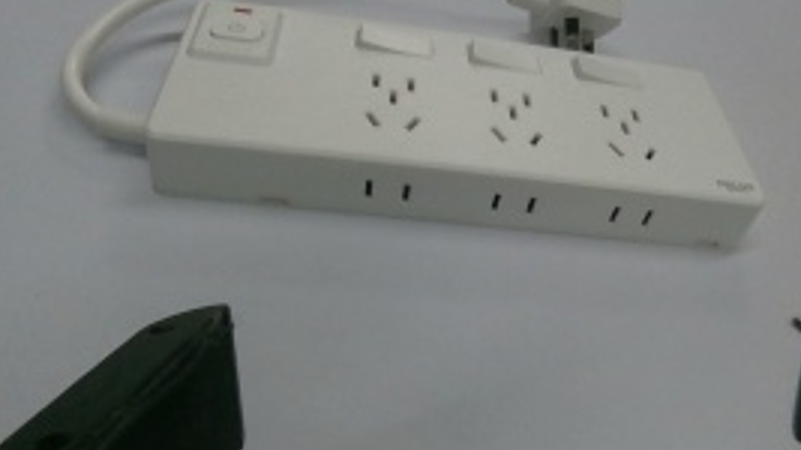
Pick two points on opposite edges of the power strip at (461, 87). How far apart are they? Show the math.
Physical span ≈ 25.4 cm
Edge pixels: (71, 48), (725, 114)
Span in the image = sqrt((725 - 71)^2 + (114 - 48)^2) = 657 px
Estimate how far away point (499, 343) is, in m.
0.201
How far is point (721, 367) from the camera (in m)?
0.212
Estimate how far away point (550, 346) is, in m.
0.204
